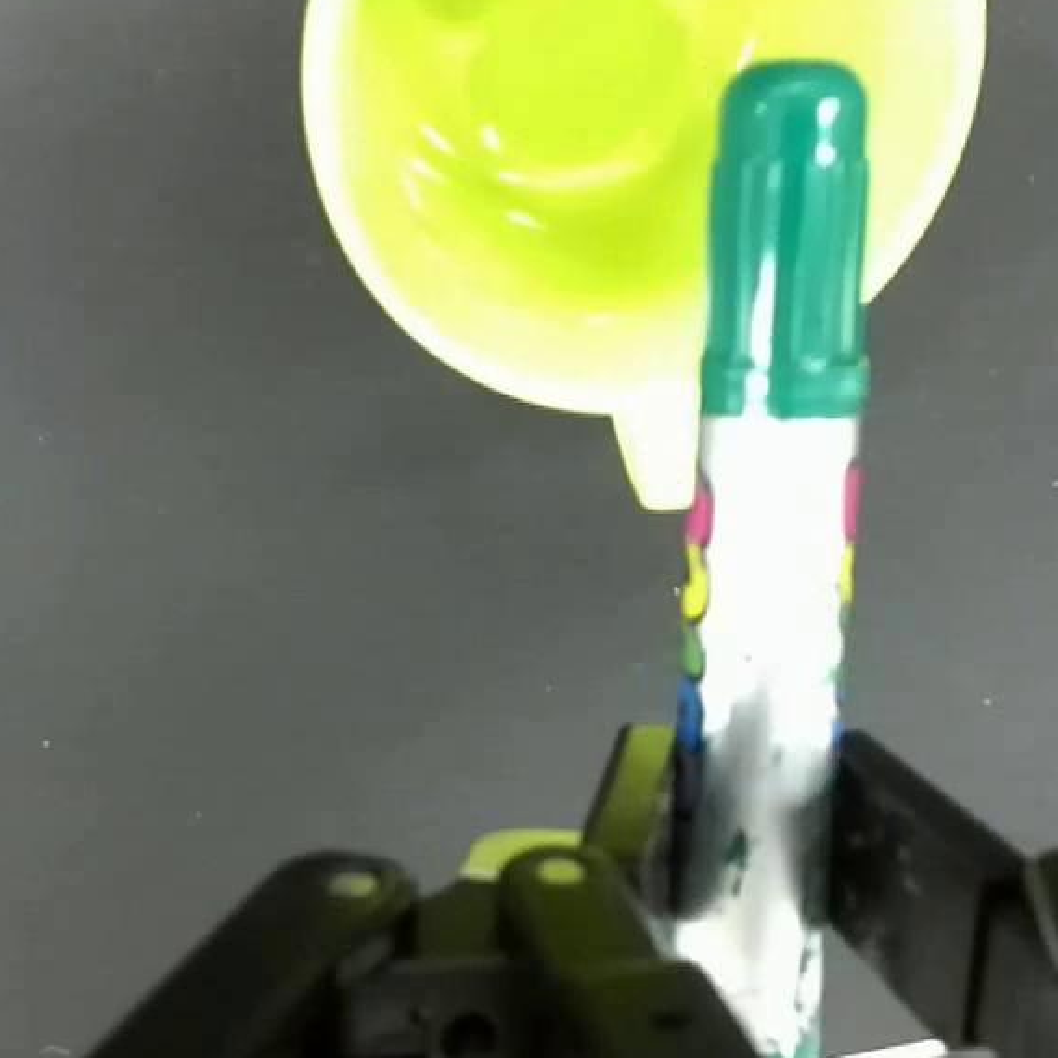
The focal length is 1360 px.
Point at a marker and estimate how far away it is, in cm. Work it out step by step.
Location: (784, 375)
Opposite edges: (687, 572), (850, 584)
Apparent size = √((850 - 687)² + (584 - 572)²) = 163 px
Actual size ≈ 1.8 cm
Distance = focal length · actual size / apparent size = 1360 · 1.8 / 163 = 15.0 cm
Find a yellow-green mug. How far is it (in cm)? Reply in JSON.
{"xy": [511, 97], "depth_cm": 25.3}
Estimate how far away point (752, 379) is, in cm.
14.6
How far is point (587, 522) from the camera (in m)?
0.318
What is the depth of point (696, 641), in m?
0.156
